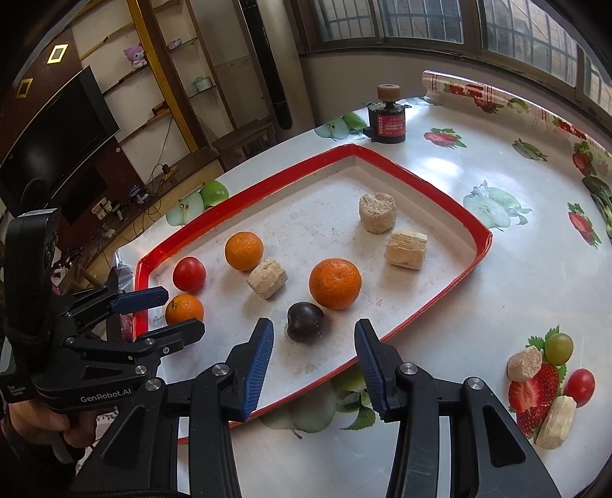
Is the dark plum more than 40 mm in width?
=> No.
Could you estimate how far the red-rimmed white tray is from the camera? Measure in millimetres. No need to be exact. Digits only.
=> 202
the red tomato or the dark plum nearer to camera
=> dark plum
Estimate the true distance between the red tomato @ column 188, row 273 and the dark plum @ column 305, row 321. Measure in millimetres. No need to be exact. Digits only.
=> 119
